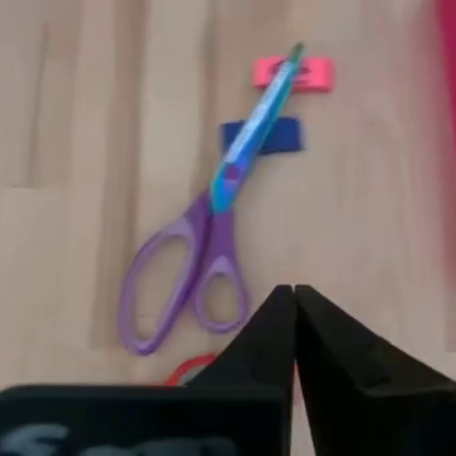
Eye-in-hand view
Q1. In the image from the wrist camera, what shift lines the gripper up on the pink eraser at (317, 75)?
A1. right 29 mm / up 57 mm

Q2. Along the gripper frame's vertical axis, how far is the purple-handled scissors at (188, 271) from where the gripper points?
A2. down 55 mm

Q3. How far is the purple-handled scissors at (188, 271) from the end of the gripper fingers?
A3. ~149 mm

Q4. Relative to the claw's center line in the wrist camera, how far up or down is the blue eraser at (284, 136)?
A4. up 22 mm

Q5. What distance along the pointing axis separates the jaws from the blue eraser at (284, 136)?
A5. ~161 mm

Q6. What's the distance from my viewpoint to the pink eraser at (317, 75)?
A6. ~255 mm

